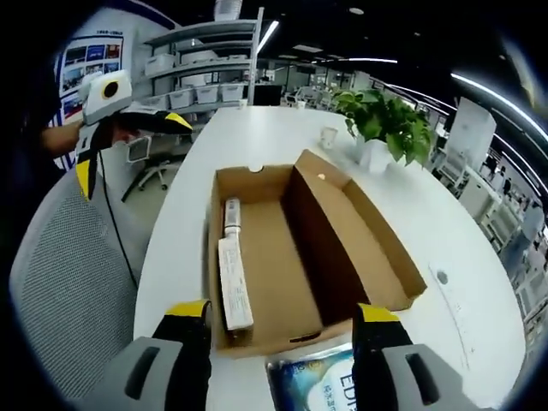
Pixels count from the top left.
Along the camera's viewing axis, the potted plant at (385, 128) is 43 cm out.
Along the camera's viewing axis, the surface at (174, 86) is 213 cm out.
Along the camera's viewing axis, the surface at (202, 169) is 47 cm out.
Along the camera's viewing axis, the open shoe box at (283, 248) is 30 cm out.
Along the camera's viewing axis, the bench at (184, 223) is 32 cm out.
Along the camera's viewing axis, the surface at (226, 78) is 349 cm out.
